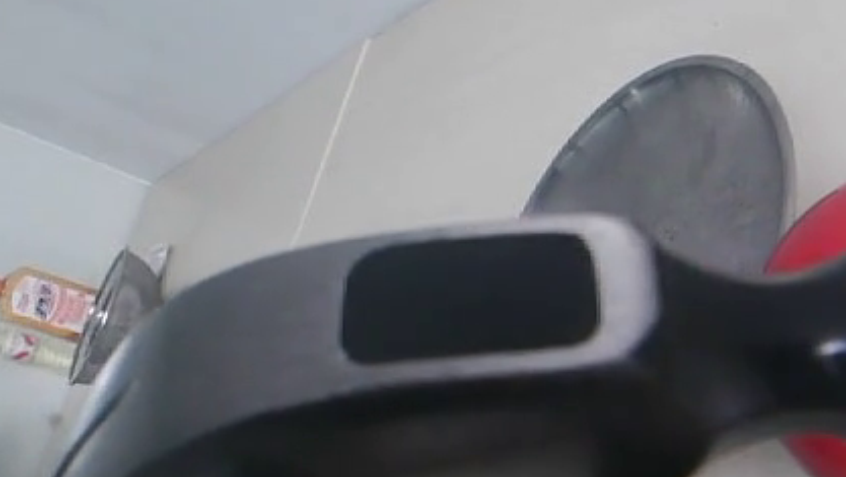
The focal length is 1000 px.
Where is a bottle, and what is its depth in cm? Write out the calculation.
Location: (41, 301)
Edge pixels: (9, 320), (25, 268)
Span in the image = √((25 − 9)² + (320 − 268)²) = 54 px
True span ≈ 8.7 cm
Distance = focal length × true span / span in the image = 1000 × 8.7 / 54 = 161.1 cm
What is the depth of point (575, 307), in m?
0.073
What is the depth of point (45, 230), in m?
2.093
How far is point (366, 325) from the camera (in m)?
0.075
